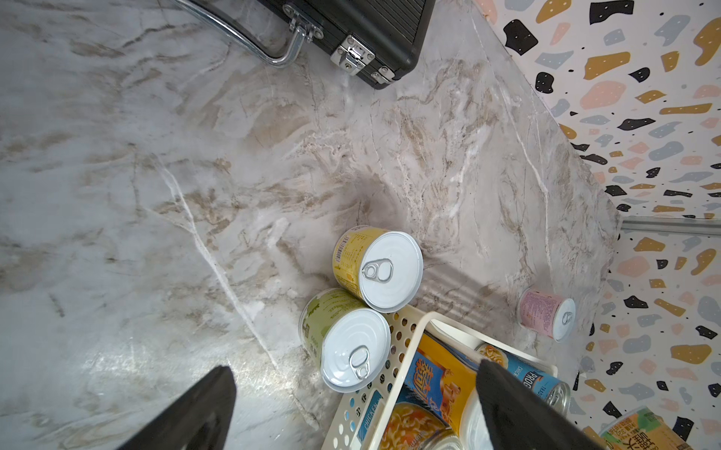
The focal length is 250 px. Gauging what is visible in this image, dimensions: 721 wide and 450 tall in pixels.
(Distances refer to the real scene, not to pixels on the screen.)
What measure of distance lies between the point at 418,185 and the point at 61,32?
1.049 feet

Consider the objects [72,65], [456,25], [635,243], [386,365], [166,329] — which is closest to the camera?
[72,65]

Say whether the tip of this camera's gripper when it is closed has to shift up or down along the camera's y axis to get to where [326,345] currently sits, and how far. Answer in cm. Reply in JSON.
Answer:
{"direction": "down", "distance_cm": 4.0}

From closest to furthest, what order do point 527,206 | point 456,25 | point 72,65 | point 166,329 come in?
1. point 72,65
2. point 166,329
3. point 456,25
4. point 527,206

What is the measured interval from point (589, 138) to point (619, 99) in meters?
0.106

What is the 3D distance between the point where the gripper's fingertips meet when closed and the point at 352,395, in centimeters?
23.0

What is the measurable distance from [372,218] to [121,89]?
234 millimetres

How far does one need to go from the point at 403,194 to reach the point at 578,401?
0.826m

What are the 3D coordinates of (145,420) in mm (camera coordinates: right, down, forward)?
(-177, 146, 212)

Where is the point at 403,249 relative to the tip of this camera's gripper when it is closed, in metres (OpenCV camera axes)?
(0.046, -0.036, 0.151)

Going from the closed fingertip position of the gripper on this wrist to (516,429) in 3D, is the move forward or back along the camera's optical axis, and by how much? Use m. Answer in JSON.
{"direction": "back", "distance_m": 0.021}

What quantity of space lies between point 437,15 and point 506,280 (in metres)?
0.393

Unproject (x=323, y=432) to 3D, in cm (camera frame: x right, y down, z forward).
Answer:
(-3.9, 22.0, 30.0)

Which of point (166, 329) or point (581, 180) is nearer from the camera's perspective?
point (166, 329)

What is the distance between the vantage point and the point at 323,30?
0.695 ft

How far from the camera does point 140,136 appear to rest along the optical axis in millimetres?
189

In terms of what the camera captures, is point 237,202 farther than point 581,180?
No

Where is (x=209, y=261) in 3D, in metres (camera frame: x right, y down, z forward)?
(-0.128, 0.022, 0.221)

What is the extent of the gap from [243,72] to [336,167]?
0.363 ft

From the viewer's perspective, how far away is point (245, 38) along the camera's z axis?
0.681 feet

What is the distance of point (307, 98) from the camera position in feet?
0.799

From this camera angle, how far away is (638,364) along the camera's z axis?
0.631 meters

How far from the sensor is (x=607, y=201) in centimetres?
61.9

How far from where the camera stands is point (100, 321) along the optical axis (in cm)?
19.1

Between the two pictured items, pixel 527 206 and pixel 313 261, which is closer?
pixel 313 261

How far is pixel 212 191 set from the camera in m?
0.216

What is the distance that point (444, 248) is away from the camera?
36.0 cm
